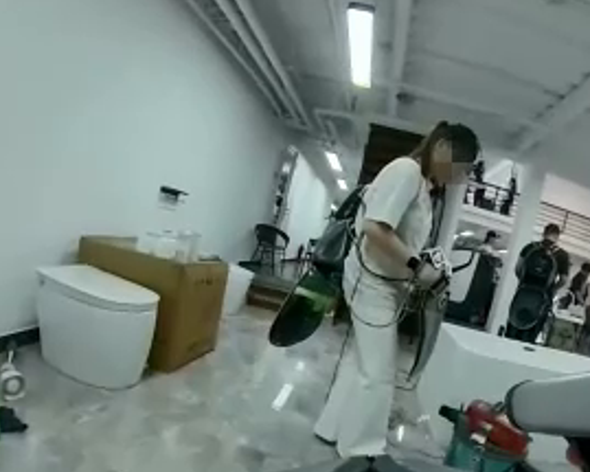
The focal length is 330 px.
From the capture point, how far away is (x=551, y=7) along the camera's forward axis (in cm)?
171.9

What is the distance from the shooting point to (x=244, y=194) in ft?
14.996

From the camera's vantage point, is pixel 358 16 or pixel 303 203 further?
pixel 303 203

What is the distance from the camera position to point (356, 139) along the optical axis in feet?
17.273

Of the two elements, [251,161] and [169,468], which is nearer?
[169,468]

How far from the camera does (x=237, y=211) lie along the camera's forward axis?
4471 millimetres

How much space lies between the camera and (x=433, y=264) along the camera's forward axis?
116.3 centimetres

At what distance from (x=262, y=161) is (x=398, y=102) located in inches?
79.67

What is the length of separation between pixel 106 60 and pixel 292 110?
2975 millimetres

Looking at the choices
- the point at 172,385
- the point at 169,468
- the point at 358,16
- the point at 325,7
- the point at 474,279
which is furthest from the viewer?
the point at 474,279

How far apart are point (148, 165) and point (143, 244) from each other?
88.8 cm

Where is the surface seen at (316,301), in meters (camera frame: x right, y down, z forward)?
(0.093, 0.293, 1.466)

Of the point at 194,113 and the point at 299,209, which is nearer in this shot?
the point at 194,113

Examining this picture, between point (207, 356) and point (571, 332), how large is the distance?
14.742ft

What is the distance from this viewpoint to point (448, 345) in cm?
178.7

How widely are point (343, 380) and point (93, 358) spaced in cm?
122.5

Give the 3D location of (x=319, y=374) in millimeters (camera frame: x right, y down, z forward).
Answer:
(149, 990, 2252)

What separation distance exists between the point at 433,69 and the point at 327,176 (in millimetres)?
2682

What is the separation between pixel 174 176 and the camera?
2.999 m

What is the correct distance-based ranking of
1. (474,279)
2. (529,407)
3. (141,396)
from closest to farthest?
(529,407), (141,396), (474,279)

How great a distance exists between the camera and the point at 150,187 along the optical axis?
2710mm

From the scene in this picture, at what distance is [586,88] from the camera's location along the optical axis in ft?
7.106

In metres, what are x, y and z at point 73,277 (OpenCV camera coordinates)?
(-1.162, 0.179, 1.644)
